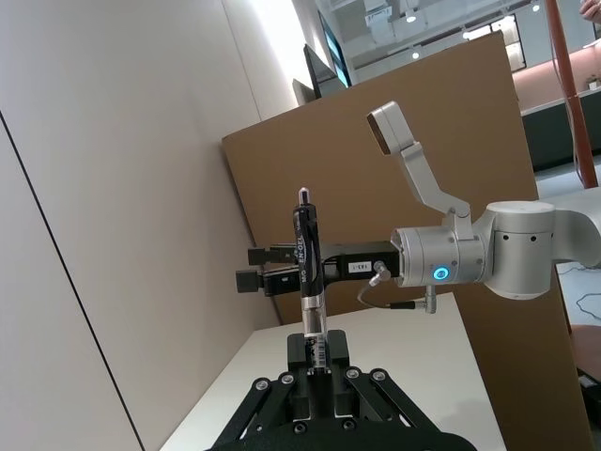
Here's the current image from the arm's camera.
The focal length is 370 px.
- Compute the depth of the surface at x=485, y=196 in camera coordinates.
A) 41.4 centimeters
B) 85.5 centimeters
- B) 85.5 centimeters
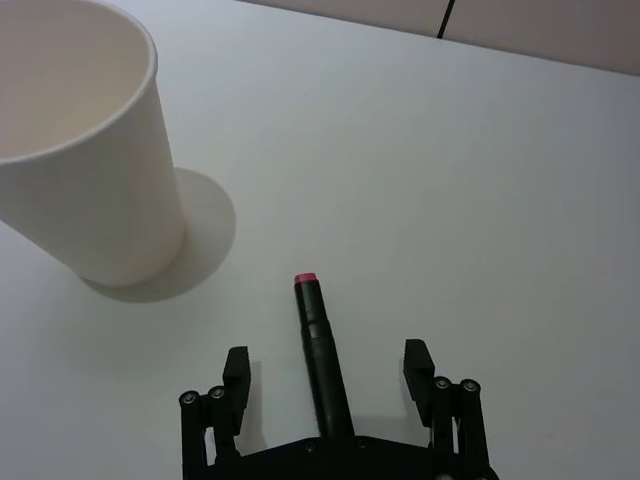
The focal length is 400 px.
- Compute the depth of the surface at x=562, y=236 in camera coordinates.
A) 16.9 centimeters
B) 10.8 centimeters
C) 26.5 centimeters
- C) 26.5 centimeters
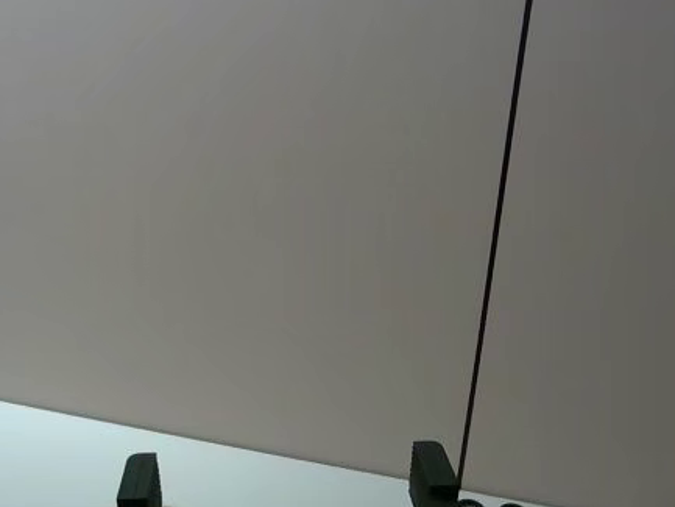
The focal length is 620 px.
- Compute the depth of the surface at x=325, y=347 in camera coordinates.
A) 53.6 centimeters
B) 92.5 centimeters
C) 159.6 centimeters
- A) 53.6 centimeters
